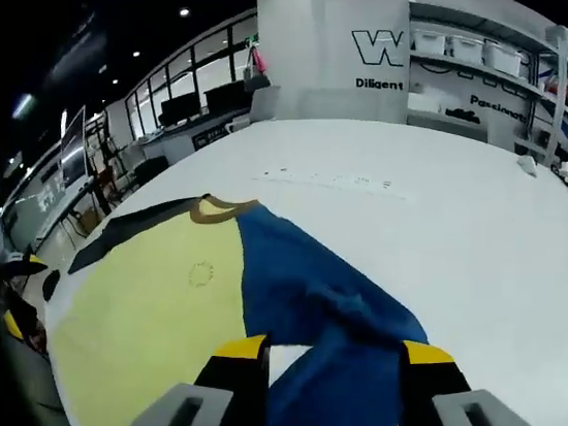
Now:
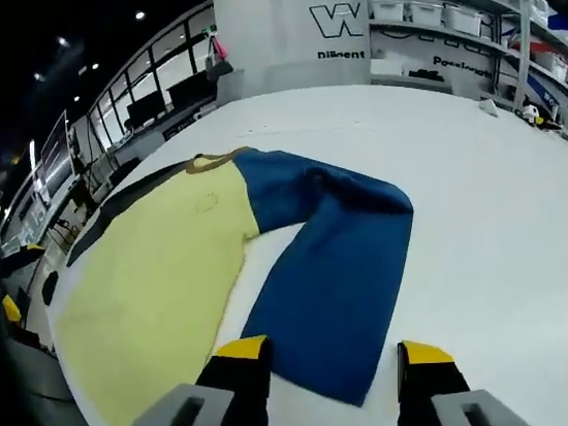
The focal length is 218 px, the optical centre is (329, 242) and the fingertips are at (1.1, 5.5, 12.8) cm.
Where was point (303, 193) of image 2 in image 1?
[302, 312]
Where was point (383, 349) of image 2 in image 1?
out of view
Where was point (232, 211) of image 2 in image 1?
[223, 303]
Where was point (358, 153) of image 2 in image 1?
[382, 238]
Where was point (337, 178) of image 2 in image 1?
[343, 311]
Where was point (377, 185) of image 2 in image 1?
[392, 318]
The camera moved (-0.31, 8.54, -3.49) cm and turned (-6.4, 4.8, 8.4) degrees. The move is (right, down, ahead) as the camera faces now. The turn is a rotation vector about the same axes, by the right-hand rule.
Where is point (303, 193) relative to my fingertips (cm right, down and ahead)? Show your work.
Match in image 1: (302, 312)
Lens distortion: small
Without the rotation = (302, 312) rotated by (6.4, -4.8, -8.4) degrees = (293, 291)
Parallax in y = 291 − 193 = 98 px
Pixels from centre = 291 − 242 = 49 px
Depth = (focal length × move down − pixels from centre × move ahead) ÷ parallax = (218 × 8.54 − 49 × (-3.49)) ÷ 98 = (1861.72 − (-171.01)) ÷ 98 = 2032.73 ÷ 98 = 20.7 cm
Right of the camera ≈ -2.6 cm
Down from the camera ≈ -4.8 cm
From the fingertips = (right, down, depth) − fingertips = (-2.6, -4.8, 20.7) − (1.1, 5.5, 12.8) = (-3.7, -10.3, 7.9) cm
Between the fingers? no
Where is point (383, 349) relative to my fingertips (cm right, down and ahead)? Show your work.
Match in image 1: out of view, so can't triangulate
Depth by eye ≈ 11.9 cm
Right of the camera ≈ 3.3 cm
Down from the camera ≈ 6.6 cm
From the fingertips = (right, down, depth) − fingertips = (3.3, 6.6, 11.9) − (1.1, 5.5, 12.8) = (2.2, 1.1, -0.9) cm
Between the fingers? maybe
